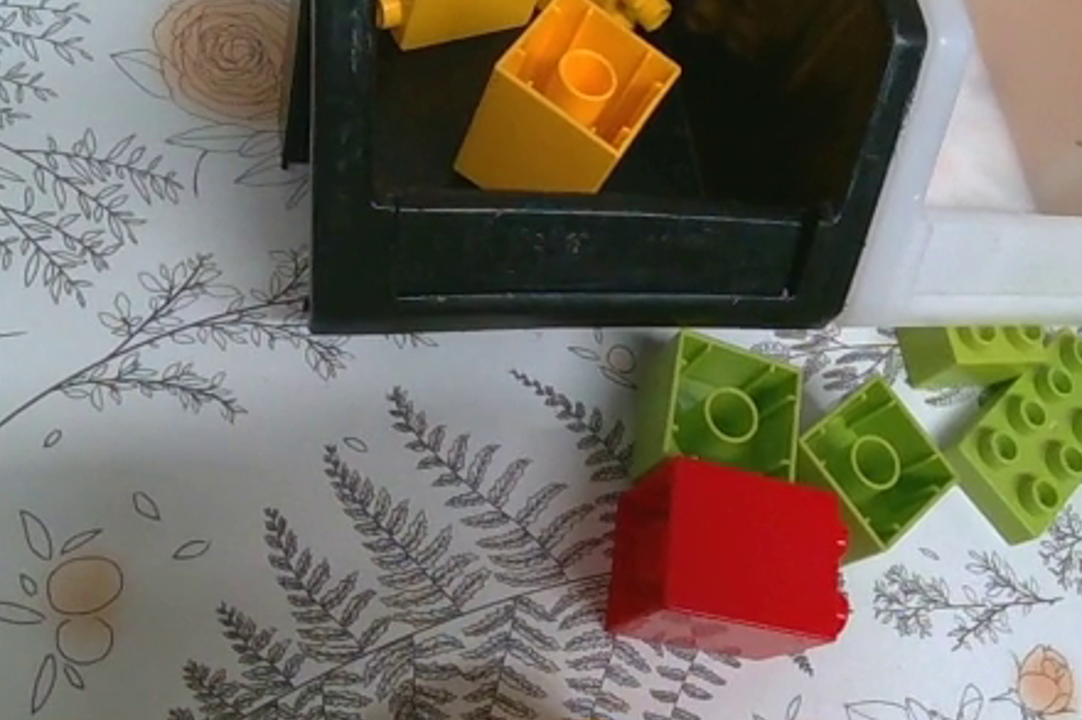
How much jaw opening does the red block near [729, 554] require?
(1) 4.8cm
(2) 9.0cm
(1) 4.8cm
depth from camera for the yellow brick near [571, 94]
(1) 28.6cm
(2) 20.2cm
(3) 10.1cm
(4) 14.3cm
(2) 20.2cm
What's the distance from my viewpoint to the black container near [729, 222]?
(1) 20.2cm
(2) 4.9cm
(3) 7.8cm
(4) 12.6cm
(1) 20.2cm
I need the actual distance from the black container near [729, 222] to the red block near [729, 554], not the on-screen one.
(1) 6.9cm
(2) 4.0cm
(1) 6.9cm
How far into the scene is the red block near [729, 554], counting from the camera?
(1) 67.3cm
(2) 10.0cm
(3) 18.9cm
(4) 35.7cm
(3) 18.9cm
